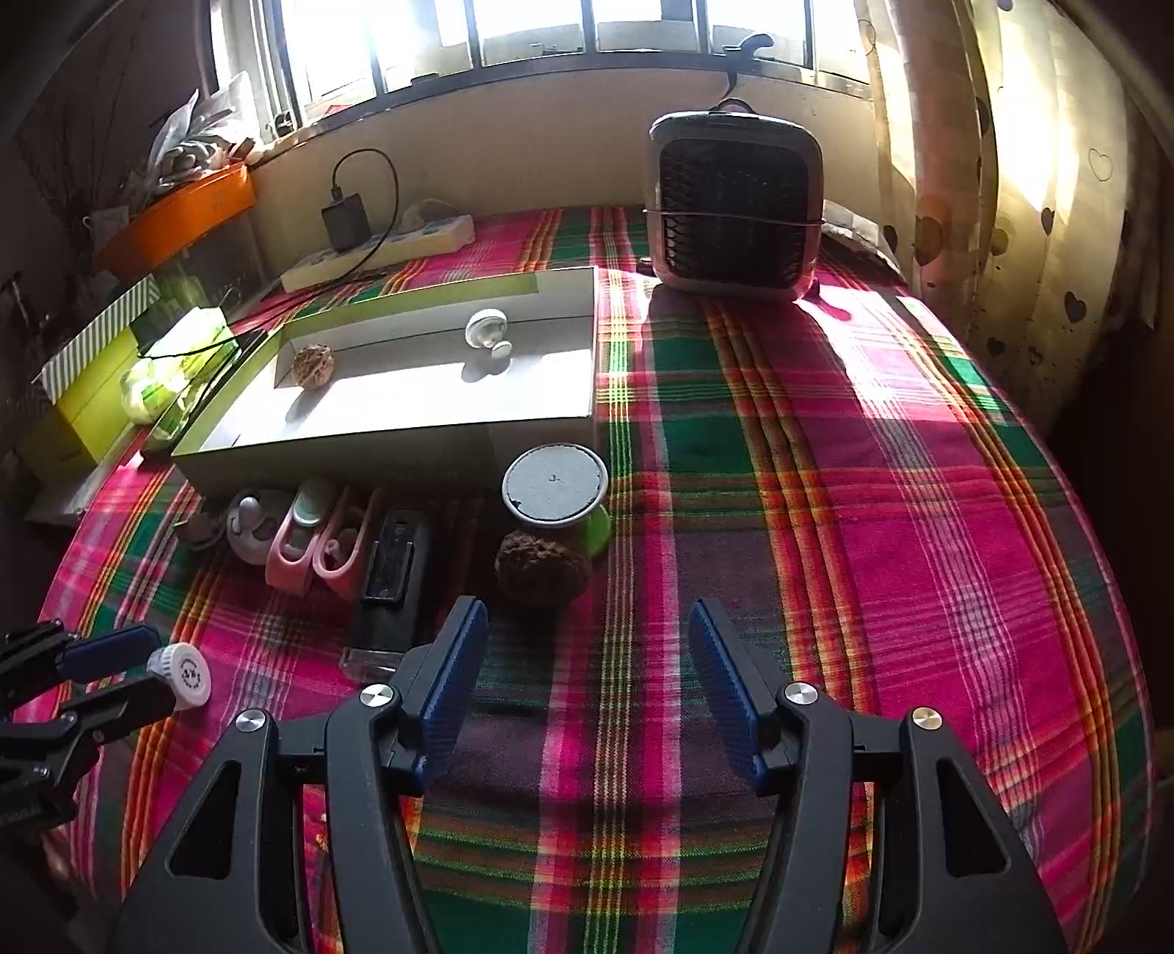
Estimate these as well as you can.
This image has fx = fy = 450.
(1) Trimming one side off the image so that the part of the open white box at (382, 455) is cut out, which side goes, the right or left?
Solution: left
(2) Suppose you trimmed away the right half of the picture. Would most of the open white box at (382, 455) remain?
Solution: yes
